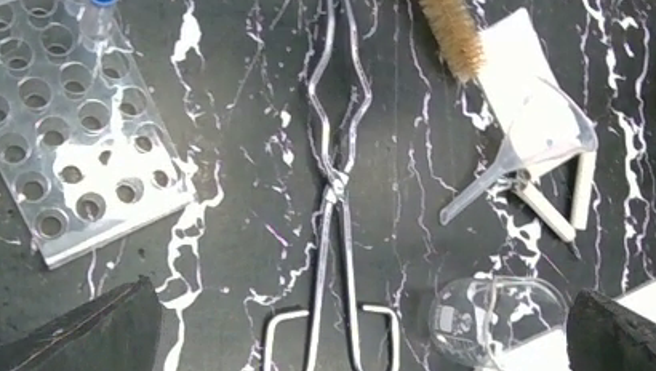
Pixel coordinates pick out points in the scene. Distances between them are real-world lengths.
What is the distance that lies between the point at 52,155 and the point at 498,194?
0.876 feet

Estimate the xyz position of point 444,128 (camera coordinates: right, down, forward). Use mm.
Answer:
(74, -36, 437)

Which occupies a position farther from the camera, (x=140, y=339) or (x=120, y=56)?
(x=120, y=56)

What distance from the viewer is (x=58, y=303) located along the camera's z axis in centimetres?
34.8

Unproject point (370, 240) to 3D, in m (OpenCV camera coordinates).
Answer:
(0.026, 0.033, 0.412)

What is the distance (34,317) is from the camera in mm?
343

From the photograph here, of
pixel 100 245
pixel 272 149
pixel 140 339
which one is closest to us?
pixel 140 339

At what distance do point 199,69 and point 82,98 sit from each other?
0.206 ft

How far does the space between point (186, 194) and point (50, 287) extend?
8.1cm

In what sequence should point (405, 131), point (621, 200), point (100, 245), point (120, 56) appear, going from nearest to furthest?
point (100, 245) < point (120, 56) < point (405, 131) < point (621, 200)

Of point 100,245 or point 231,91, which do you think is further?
point 231,91

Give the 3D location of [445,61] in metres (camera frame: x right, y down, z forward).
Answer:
(0.075, -0.078, 0.439)

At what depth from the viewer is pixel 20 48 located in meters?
0.35

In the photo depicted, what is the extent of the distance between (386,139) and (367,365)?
135 millimetres

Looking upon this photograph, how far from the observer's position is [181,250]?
14.64 inches

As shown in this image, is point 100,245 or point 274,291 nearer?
point 100,245

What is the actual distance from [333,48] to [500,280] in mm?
180

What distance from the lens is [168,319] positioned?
0.37 m

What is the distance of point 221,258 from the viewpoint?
1.244 ft

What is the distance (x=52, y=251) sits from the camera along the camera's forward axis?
0.32 m

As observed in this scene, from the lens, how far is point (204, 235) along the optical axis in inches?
14.83

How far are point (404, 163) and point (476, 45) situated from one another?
8.6 cm

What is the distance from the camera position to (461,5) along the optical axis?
0.42m
